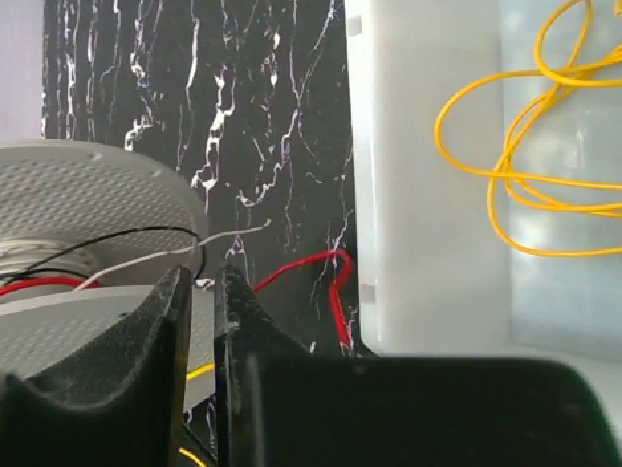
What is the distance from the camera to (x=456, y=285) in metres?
0.22

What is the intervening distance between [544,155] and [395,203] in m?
0.07

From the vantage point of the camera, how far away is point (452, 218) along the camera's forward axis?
0.22 m

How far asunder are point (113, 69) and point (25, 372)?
368mm

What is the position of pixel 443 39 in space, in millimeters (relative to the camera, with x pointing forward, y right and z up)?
(210, 46, 69)

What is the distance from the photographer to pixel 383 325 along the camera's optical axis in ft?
0.64

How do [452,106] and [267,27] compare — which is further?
[267,27]

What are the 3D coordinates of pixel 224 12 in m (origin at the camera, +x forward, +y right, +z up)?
(0.369, -0.057, 0.146)

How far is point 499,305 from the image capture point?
241mm

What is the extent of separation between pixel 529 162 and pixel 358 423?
21.9cm

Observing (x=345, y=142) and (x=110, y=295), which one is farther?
(x=345, y=142)

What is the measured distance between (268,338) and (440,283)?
13.0 centimetres

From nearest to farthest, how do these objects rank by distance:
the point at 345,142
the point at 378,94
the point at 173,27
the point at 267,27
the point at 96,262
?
the point at 378,94, the point at 96,262, the point at 345,142, the point at 267,27, the point at 173,27

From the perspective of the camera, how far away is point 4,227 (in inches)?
8.20

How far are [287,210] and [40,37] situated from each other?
48.2 centimetres

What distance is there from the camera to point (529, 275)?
0.24m

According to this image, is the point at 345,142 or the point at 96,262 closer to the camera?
the point at 96,262

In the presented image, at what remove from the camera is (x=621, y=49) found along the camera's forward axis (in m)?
0.20

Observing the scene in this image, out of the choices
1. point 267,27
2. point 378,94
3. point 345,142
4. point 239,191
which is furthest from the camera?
point 239,191

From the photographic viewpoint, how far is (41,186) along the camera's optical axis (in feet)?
0.66

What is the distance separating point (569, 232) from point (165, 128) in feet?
1.03

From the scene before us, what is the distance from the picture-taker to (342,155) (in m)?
0.31

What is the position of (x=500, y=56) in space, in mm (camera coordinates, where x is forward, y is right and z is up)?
(236, 74, 70)
